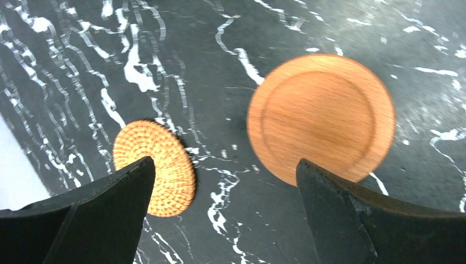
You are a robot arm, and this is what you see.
For a grab at the centre of this view, which way would the grab be too far relative to the ringed coaster at (321, 113), right or left? -> left
For someone standing behind the camera and looking the same way, is the ringed coaster at (321, 113) to their left or right? -> right
If you stood beside the camera facing the same way as the lens, which side is the wicker coaster at (144, 139) on, right or left? -> left
